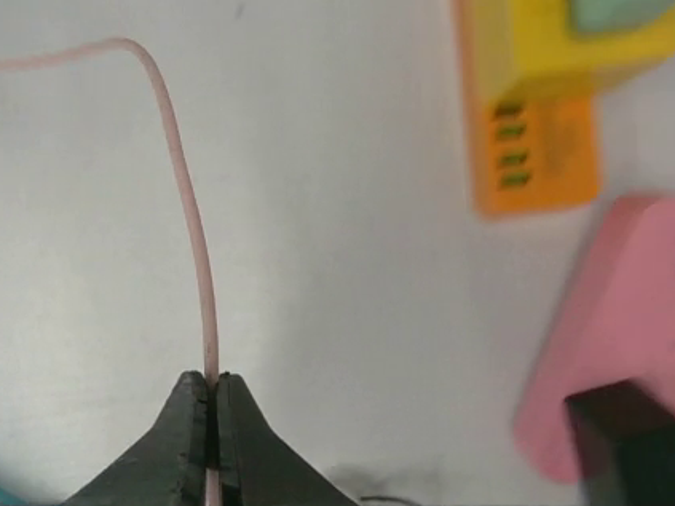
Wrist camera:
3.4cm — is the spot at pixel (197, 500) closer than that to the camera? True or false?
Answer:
false
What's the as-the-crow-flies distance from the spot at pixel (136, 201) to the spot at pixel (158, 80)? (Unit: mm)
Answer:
63mm
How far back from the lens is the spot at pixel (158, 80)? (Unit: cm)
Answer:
35.3cm
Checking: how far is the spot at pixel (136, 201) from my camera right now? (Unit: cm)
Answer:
35.3cm
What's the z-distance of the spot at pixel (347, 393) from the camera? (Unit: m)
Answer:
0.351m
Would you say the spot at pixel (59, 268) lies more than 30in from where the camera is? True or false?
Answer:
false
